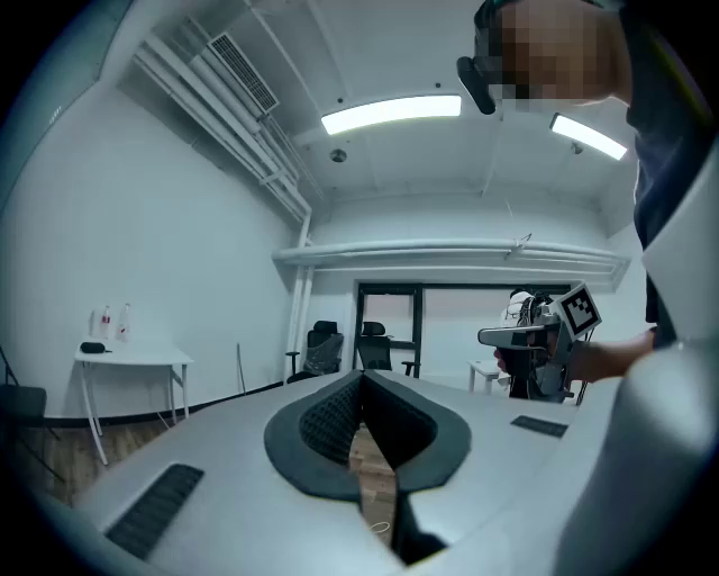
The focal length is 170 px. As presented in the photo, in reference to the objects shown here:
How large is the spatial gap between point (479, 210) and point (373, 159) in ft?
5.702

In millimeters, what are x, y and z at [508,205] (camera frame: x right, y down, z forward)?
(2327, -1294, 2007)

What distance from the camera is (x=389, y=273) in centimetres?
241.1

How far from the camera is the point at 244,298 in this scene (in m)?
1.936

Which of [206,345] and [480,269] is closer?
[206,345]

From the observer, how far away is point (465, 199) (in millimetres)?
2220

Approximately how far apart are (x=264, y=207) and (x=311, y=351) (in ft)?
7.174

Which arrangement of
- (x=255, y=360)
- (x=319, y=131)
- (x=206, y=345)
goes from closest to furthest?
(x=206, y=345) → (x=319, y=131) → (x=255, y=360)

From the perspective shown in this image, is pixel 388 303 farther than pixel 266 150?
Yes

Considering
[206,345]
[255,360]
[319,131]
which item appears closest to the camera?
[206,345]

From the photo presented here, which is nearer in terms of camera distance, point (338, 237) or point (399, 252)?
point (399, 252)

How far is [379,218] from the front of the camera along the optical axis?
249.4cm

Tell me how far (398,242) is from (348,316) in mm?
1243

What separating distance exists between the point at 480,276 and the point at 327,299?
2271 mm

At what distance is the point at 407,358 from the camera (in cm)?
236.7

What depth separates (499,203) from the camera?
6.764ft

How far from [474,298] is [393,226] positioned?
64.74 inches

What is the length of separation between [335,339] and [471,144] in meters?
3.239

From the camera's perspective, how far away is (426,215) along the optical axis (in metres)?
2.319

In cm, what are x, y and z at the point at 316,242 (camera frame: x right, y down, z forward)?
(-72.1, -74.2, 268.5)

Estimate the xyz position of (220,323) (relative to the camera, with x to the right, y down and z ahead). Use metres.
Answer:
(-1.589, 0.410, 1.595)

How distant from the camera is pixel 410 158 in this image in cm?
200.9

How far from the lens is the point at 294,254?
2.272 m
